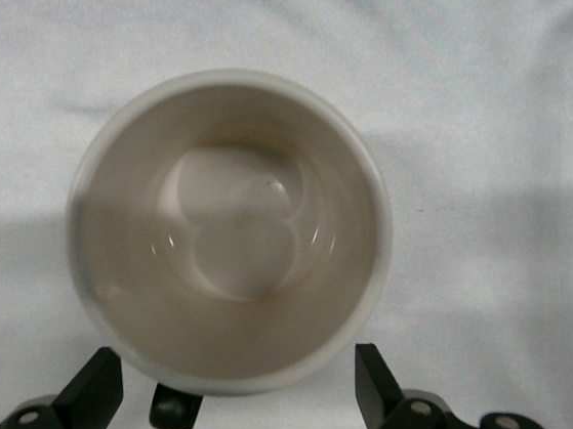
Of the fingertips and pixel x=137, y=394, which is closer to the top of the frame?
The fingertips are closer to the top edge than pixel x=137, y=394.
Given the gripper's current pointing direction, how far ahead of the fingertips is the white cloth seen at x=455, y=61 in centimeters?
Still 4.4 centimetres.
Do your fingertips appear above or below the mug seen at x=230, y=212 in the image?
The fingertips appear below the mug seen at x=230, y=212 in the image.
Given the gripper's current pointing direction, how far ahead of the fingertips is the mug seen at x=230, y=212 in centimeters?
Still 3.9 centimetres.
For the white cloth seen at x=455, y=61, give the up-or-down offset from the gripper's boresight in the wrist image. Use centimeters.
Looks like 12.7 centimetres up.
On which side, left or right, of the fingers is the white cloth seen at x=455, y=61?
Hmm, right.
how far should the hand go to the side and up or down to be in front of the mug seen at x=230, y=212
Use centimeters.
Needs 0.6 centimetres to the left and 5.3 centimetres up to point at the mug seen at x=230, y=212.
